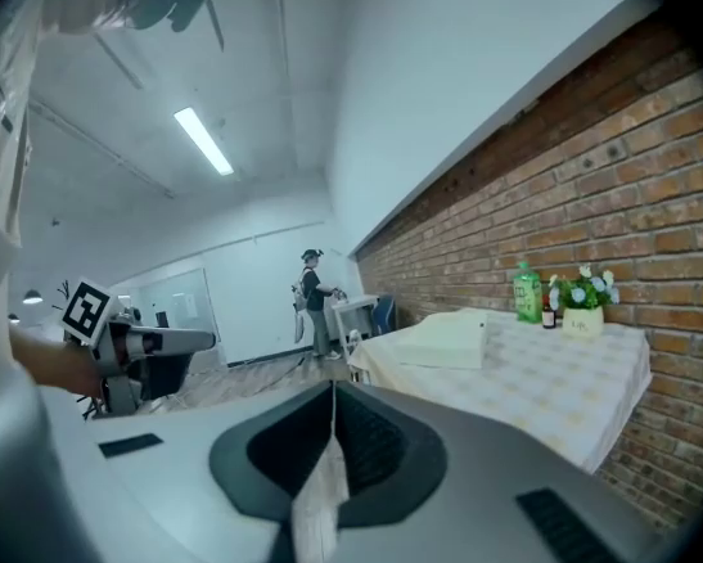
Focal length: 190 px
Would the spot at pixel x=320, y=248 be more than 200 centimetres from the camera in this shot? Answer: Yes
Who's closer to the camera, the spot at pixel x=476, y=370 or the spot at pixel x=212, y=239? Answer: The spot at pixel x=476, y=370
Under 220 centimetres from the camera, the spot at pixel x=162, y=207? Answer: No
Give an estimate of the distance between the spot at pixel x=165, y=288 and the spot at pixel x=212, y=239. Give it in cm. Answer: About 146 centimetres
